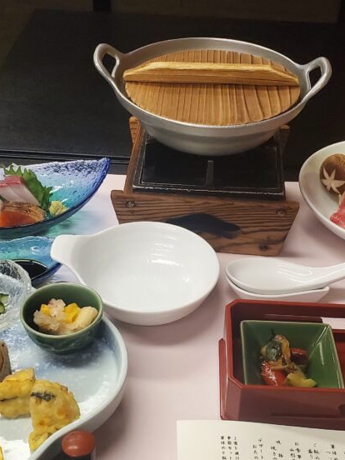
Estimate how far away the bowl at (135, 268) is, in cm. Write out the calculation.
Opposite edges: (50, 256), (217, 256)
Actual span ~ 14.2 cm
Apparent span = 217 - 50 = 167 px
Focal length ~ 640 px
Distance from the camera = focal length * actual span / apparent span = 640 * 14.2 / 167 = 54.4 cm
